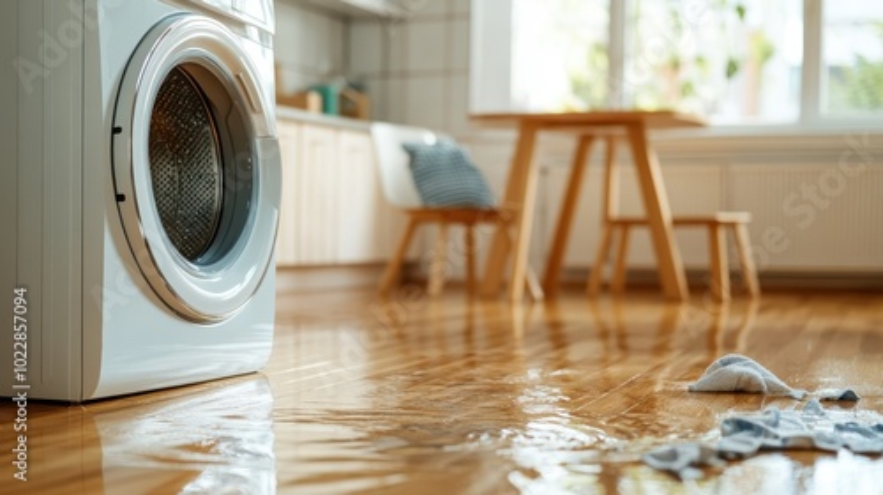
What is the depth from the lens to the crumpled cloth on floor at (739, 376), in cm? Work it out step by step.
Opposite edges: (690, 384), (806, 392)
Real size across the view ~ 19.6 cm
Size in pixels = sqrt((806 - 690)**2 + (392 - 384)**2) = 116 px
Focal length ~ 1250 px
Depth = focal length * real size / size in pixels = 1250 * 19.6 / 116 = 211.2 cm
